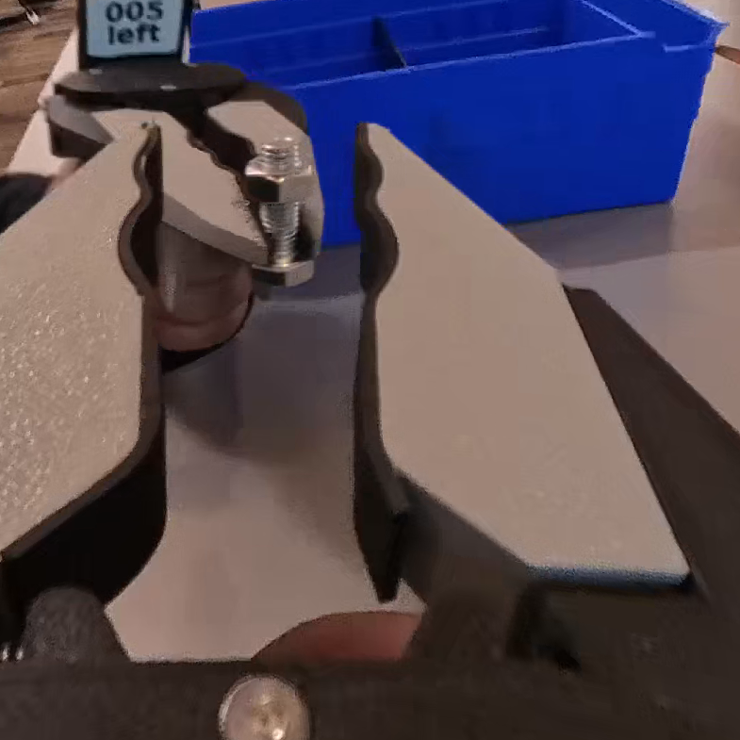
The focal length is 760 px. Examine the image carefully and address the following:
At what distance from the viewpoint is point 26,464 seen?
7.1 cm

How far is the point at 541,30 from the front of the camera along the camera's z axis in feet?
1.786

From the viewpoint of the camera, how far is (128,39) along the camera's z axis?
0.932ft

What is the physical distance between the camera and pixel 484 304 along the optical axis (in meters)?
0.094

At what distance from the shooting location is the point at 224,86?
0.267m

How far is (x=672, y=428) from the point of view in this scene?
0.274 ft

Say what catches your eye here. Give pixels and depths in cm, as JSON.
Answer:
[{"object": "blue bin", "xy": [463, 110], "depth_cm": 36.9}]

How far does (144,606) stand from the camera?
0.263 metres

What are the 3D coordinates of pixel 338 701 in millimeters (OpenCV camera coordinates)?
(-3, 21, 57)

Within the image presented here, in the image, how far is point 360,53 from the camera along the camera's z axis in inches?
21.02

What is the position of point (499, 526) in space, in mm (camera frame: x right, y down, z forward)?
(10, 12, 73)
